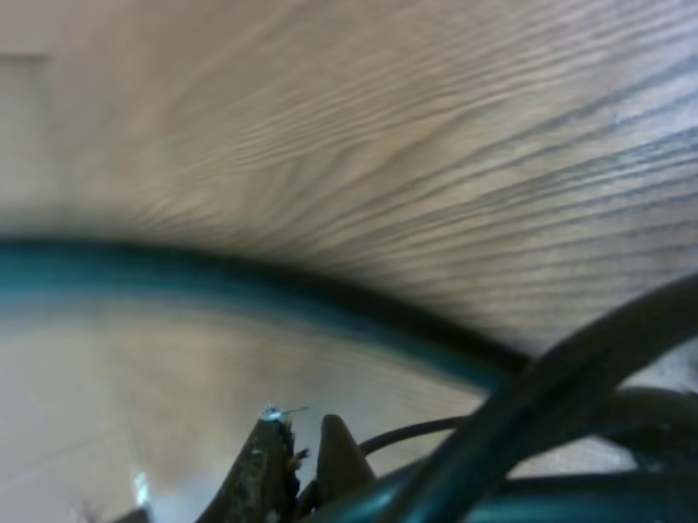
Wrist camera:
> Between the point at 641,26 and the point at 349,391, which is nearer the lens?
point at 641,26
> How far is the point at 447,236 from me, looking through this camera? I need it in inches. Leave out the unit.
10.1
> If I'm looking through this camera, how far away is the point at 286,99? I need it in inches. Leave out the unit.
12.8
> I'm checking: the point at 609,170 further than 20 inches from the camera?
Nope
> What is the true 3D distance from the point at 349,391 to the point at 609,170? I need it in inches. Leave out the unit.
8.6
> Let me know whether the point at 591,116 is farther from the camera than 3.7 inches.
Yep
